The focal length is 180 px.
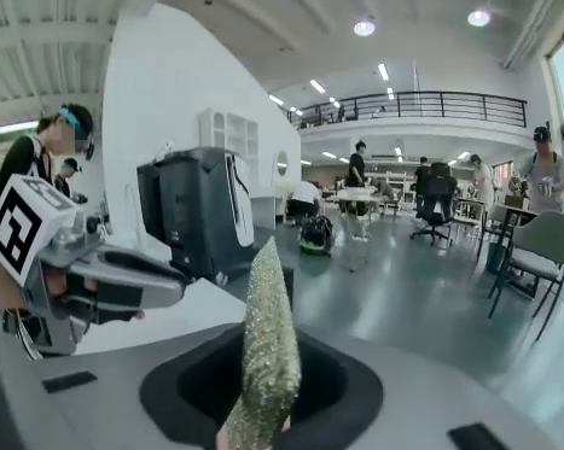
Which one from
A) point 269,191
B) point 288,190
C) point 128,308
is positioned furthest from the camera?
point 288,190

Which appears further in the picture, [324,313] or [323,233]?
[323,233]

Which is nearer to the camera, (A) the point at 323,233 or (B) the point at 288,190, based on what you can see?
(A) the point at 323,233

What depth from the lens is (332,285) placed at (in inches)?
54.79

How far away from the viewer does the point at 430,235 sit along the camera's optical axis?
272.6 centimetres

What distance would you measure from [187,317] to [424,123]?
616.1cm

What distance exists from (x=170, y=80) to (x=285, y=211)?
9.422ft

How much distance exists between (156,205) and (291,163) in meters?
3.187

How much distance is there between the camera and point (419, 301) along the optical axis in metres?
1.129

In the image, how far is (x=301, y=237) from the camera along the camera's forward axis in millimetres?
2049

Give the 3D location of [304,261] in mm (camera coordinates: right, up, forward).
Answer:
(236, -369, 1831)

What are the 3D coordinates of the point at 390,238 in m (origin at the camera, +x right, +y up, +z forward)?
(1.707, -0.196, 2.648)

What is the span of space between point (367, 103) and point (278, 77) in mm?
3201

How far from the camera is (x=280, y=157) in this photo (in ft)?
12.268

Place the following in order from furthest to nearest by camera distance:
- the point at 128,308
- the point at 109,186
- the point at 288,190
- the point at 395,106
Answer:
the point at 395,106
the point at 288,190
the point at 109,186
the point at 128,308

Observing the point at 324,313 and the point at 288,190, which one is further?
the point at 288,190

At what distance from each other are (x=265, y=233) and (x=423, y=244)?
2.407m

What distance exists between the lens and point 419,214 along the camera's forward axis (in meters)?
2.456

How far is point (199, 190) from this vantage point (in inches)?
44.90

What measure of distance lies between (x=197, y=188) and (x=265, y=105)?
9.651ft

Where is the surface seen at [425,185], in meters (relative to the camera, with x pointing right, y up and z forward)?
(2.083, 0.589, 2.269)

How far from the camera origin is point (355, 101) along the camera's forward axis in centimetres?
502.9

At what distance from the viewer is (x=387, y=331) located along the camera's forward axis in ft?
2.905
